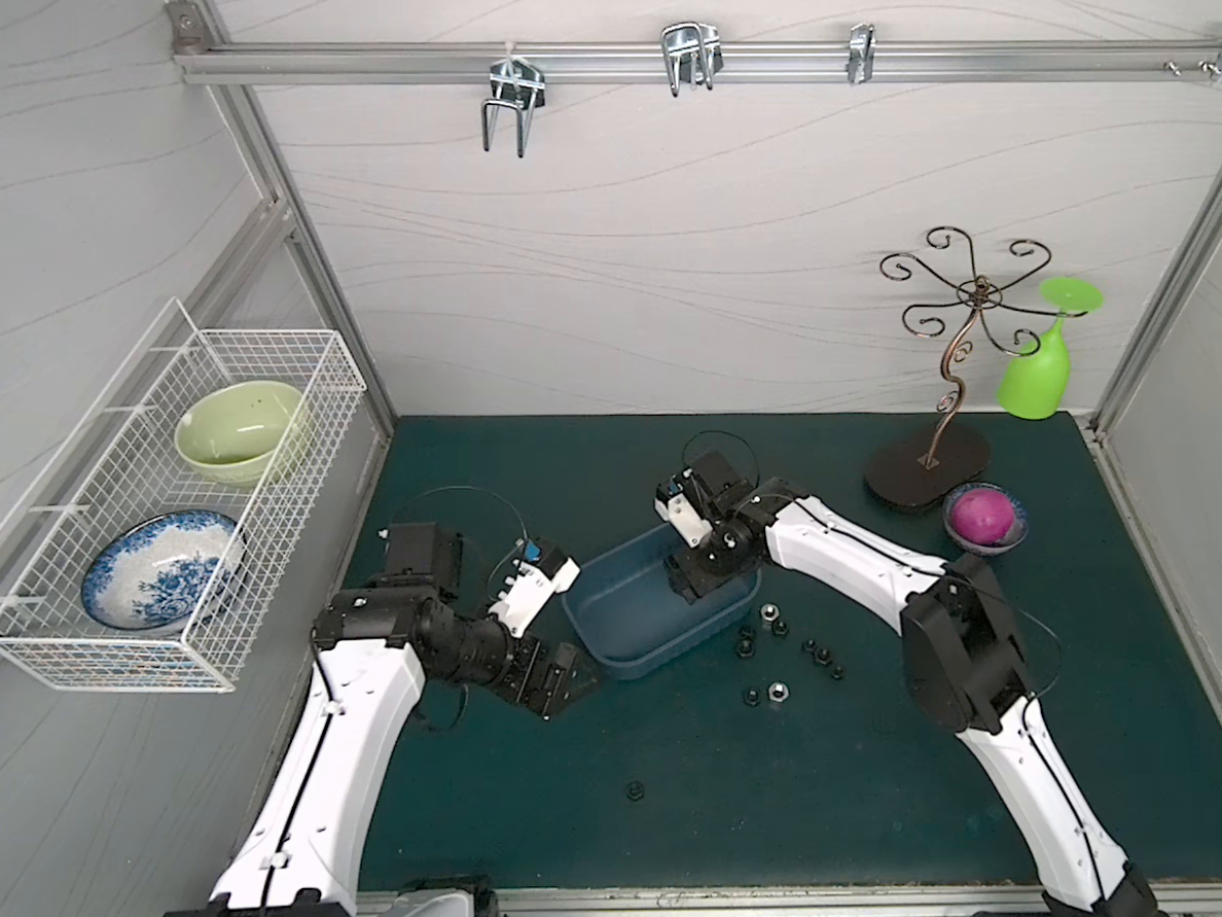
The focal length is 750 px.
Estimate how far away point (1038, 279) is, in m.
0.942
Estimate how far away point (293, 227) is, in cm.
95.2
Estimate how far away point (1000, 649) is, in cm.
63.9
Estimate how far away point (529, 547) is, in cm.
69.9
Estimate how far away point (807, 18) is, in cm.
80.4
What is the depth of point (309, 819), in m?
0.432
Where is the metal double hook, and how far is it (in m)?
(516, 82), 0.798 m
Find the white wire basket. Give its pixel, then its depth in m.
(165, 542), 0.654 m
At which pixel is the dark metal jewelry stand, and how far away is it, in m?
(909, 484), 1.136 m
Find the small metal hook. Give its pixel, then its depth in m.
(859, 62), 0.790 m
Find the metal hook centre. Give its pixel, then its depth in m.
(693, 62), 0.767 m
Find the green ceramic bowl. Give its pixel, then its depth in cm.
(231, 434), 73.2 cm
